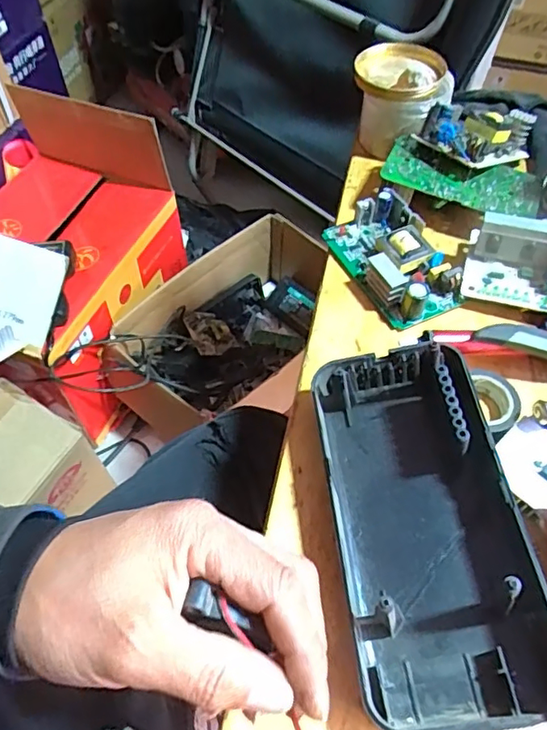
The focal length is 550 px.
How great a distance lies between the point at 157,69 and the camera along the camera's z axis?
1.299 m

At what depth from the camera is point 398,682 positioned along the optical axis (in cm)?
29.3

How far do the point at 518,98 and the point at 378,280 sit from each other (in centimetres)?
27.6

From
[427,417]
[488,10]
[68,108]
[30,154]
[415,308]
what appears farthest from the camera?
[30,154]

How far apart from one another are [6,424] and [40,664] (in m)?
0.496

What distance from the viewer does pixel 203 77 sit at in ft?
3.575

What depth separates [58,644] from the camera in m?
0.203

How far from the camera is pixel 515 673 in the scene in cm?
28.6

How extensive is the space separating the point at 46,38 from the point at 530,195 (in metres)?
1.180

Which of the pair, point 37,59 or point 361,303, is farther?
point 37,59

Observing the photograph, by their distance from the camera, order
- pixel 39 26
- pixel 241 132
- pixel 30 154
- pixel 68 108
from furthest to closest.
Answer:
pixel 39 26, pixel 241 132, pixel 30 154, pixel 68 108

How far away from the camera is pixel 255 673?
208 millimetres

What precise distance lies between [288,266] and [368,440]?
2.487ft

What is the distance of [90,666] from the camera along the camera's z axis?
7.82 inches

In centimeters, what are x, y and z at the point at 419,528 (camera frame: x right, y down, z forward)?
(8.9, 9.9, 33.3)

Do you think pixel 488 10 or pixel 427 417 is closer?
pixel 427 417

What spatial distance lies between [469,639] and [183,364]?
0.711m

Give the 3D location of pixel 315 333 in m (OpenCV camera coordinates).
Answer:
(0.033, -0.024, 0.433)

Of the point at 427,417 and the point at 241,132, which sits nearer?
the point at 427,417

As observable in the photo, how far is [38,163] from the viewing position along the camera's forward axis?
38.02 inches

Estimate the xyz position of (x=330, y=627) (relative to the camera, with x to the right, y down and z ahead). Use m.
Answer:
(0.032, 0.149, 0.312)

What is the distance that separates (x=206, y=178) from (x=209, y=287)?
0.400 m

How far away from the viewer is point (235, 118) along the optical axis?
41.40 inches
